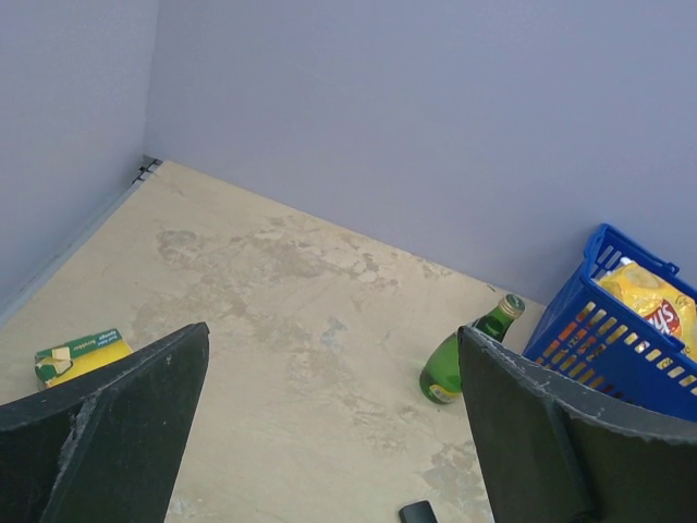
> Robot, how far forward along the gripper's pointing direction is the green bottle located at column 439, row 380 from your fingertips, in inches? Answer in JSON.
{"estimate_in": 6.9}
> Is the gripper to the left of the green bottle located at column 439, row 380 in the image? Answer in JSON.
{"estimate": true}
